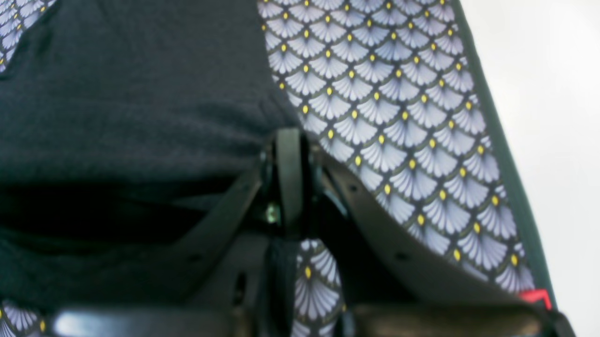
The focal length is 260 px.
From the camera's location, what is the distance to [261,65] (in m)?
0.21

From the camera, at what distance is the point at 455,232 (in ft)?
0.56

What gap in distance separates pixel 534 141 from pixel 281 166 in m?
0.22

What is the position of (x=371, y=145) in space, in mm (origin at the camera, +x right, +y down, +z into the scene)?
(53, -17, 192)

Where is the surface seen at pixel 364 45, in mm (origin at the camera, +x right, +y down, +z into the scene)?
(57, -109, 227)

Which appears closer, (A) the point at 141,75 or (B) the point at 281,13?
(A) the point at 141,75

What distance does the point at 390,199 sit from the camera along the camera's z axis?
0.581ft

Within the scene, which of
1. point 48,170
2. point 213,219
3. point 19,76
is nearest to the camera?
point 213,219

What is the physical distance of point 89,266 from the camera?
0.14m

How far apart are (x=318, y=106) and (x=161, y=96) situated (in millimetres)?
115

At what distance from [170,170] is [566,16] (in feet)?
1.32

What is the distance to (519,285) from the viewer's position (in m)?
0.16

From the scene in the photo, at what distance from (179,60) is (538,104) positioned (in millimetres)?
302

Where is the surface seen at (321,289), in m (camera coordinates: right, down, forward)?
(0.013, 0.073, 0.156)

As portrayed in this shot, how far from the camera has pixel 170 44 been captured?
21.4 centimetres

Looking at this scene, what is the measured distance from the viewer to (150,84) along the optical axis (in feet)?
0.62

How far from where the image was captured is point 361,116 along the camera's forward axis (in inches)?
7.88

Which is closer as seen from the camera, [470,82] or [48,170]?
[48,170]

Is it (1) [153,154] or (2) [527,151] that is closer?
(1) [153,154]

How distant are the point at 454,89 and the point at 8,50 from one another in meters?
0.36

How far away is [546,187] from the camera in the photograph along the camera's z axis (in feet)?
0.61

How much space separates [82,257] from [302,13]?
25.0 centimetres

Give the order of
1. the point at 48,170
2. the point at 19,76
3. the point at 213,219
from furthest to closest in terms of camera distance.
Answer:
the point at 19,76 → the point at 48,170 → the point at 213,219
